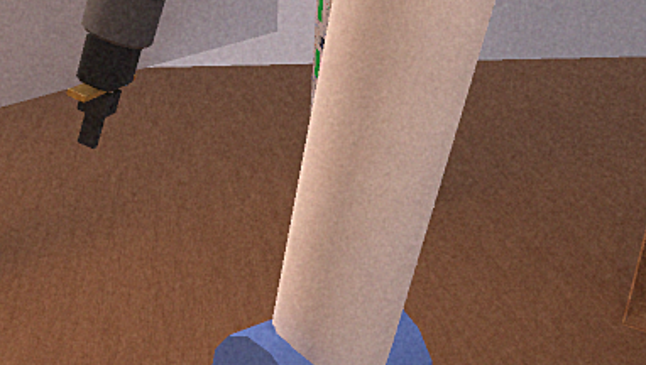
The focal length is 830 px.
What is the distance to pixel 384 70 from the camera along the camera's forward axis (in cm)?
41.5

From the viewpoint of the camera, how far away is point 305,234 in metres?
0.478

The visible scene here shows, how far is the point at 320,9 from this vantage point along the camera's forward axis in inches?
105.80

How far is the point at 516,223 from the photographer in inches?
111.31

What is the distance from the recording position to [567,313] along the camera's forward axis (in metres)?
2.286

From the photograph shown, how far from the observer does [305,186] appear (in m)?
0.471

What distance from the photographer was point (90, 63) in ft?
2.293

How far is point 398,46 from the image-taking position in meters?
0.410
